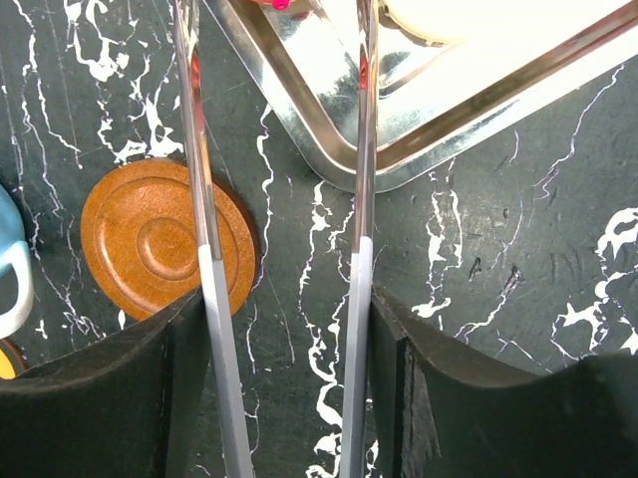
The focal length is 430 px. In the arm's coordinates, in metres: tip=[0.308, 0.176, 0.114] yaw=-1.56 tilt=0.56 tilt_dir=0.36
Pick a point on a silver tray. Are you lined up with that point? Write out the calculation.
Silver tray: pixel (460, 89)
Where the gripper would land: (330, 214)
Offset right in the picture ≈ 0.062 m
Offset up in the picture ≈ 0.067 m
Picture right, in the arm's axes = (cos(yaw), sin(yaw)) = (cos(-1.56), sin(-1.56)) = (0.011, -1.000)
Picture up, in the arm's axes = (-sin(yaw), cos(yaw)) = (1.000, 0.011)
Move = offset right × picture right + offset up × picture up = 0.062 × (0.011, -1.000) + 0.067 × (1.000, 0.011) = (0.068, -0.061) m
Goal = tip + move = (0.308, 0.176) + (0.068, -0.061) = (0.376, 0.115) m
Length of the move = √(0.068² + (-0.061)²) = 0.091 m
Lined up (within 0.02 m)? 0.091 ≥ 0.02, so no
